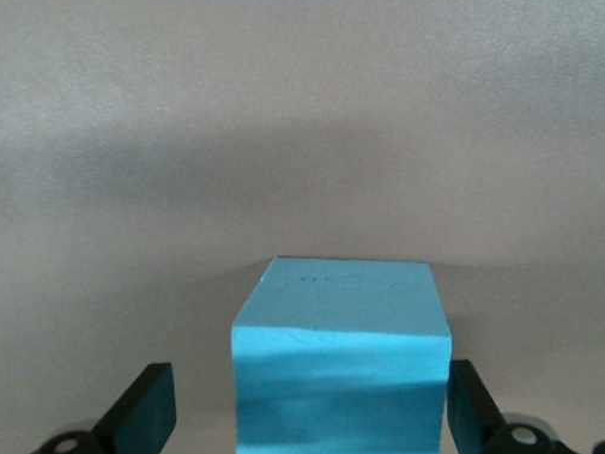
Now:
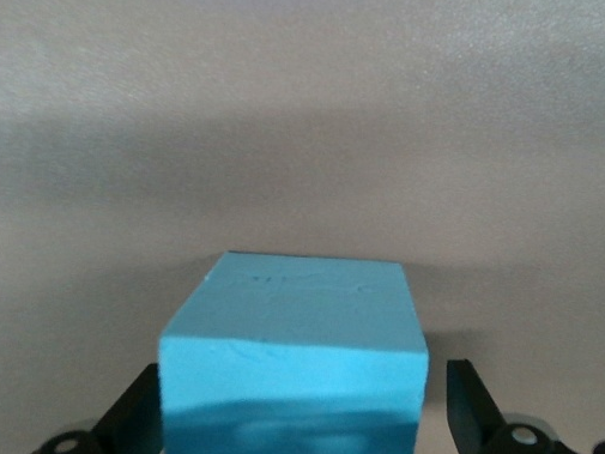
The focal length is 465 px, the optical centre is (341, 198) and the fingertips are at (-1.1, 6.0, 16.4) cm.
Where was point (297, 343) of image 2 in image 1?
[342, 330]
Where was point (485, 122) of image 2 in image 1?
[499, 137]
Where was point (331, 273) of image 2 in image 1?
[367, 273]
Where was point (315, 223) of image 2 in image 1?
[351, 230]
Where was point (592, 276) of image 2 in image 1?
[602, 271]
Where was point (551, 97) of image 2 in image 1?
[557, 113]
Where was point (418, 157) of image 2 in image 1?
[439, 169]
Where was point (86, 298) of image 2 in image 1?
[156, 299]
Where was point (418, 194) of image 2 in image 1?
[441, 202]
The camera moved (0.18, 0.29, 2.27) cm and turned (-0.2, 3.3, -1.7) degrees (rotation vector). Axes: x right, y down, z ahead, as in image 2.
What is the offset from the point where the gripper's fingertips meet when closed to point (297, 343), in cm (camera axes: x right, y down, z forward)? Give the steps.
In image 1: (342, 330)
Lens distortion: small
Without the rotation = (342, 330) rotated by (0.2, -3.3, 1.7) degrees = (311, 328)
Parallax in y = 328 - 343 = -15 px
Pixels from centre = 328 - 198 = 130 px
Depth = (focal length * move down - pixels from centre * move ahead) / parallax = (465 * 0.29 - 130 * 2.27) / (-15) = (134.85 - 295.1) / (-15) = -160.25 / (-15) = 10.7 cm
Right of the camera = (x - centre x) * depth / focal length = (297 - 341) * 10.7 / 465 = -1.0 cm
Down from the camera = (y - centre y) * depth / focal length = (343 - 198) * 10.7 / 465 = 3.3 cm
From the fingertips = (right, down, depth) - fingertips = (-1.0, 3.3, 10.7) - (-1.1, 6.0, 16.4) = (0.1, -2.7, -5.7) cm
If I closed now, would that point be between the fingertips? no
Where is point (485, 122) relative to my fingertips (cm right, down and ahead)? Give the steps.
In image 1: (499, 137)
Lens distortion: small
Without the rotation = (499, 137) rotated by (0.2, -3.3, 1.7) degrees = (471, 141)
Parallax in y = 141 - 122 = 19 px
Pixels from centre = 141 - 198 = -57 px
Depth = (focal length * move down - pixels from centre * move ahead) / parallax = (465 * 0.29 - (-57) * 2.27) / 19 = (134.85 - (-129.39)) / 19 = 264.24 / 19 = 13.9 cm
Right of the camera = (x - centre x) * depth / focal length = (485 - 341) * 13.9 / 465 = 4.3 cm
Down from the camera = (y - centre y) * depth / focal length = (122 - 198) * 13.9 / 465 = -2.3 cm
From the fingertips = (right, down, depth) - fingertips = (4.3, -2.3, 13.9) - (-1.1, 6.0, 16.4) = (5.4, -8.3, -2.5) cm
If I closed now, would that point be between the fingertips? no
